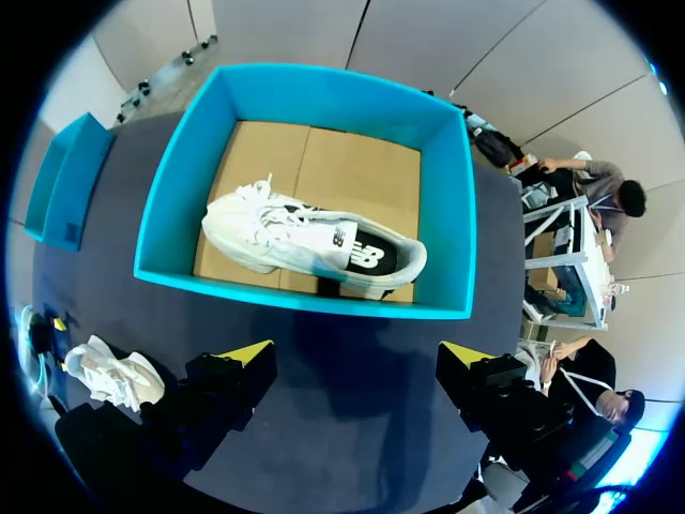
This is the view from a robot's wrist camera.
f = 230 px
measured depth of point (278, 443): 28.5 cm
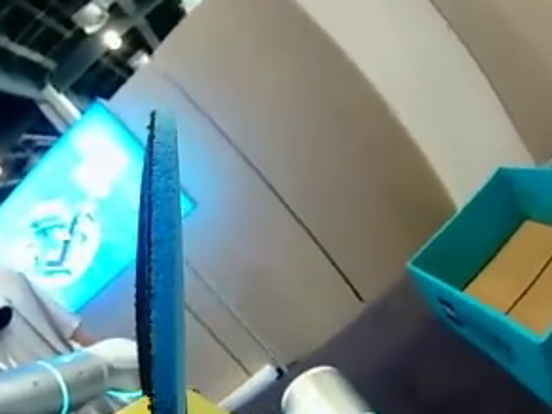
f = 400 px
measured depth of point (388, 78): 161.1 cm
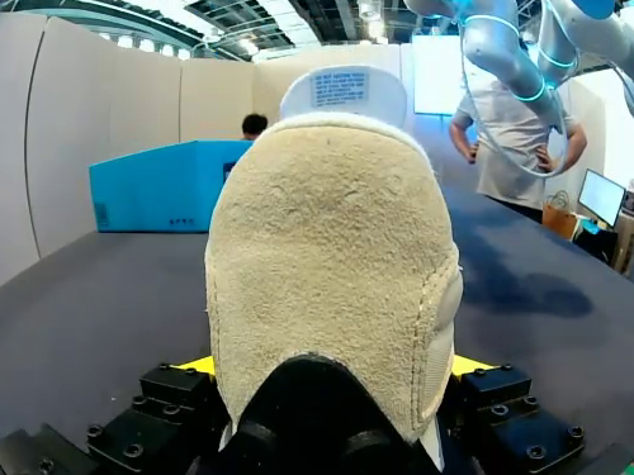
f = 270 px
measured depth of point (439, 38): 142.2 cm
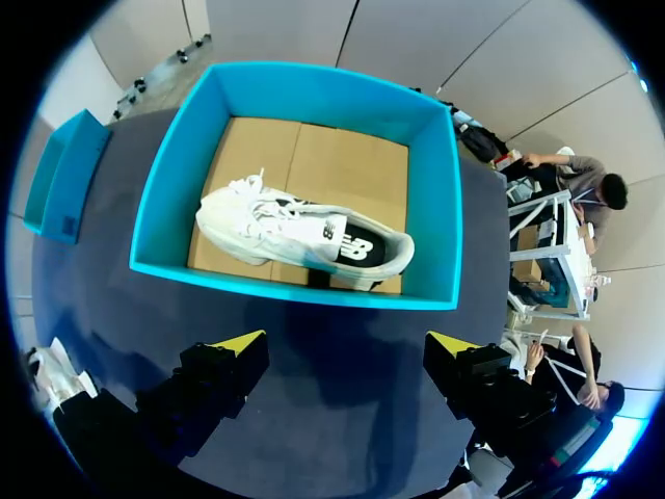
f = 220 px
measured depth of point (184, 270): 19.5 cm
